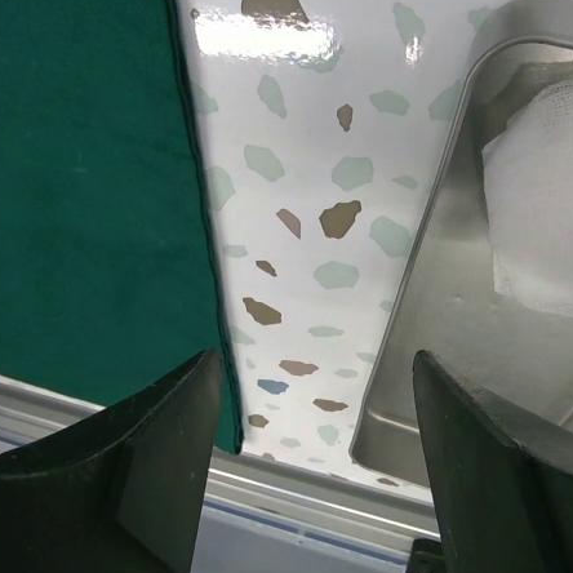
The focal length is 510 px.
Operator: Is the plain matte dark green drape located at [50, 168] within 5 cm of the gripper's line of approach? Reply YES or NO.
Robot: NO
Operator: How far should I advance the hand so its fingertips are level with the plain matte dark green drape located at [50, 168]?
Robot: The plain matte dark green drape located at [50, 168]: 3.6 in.
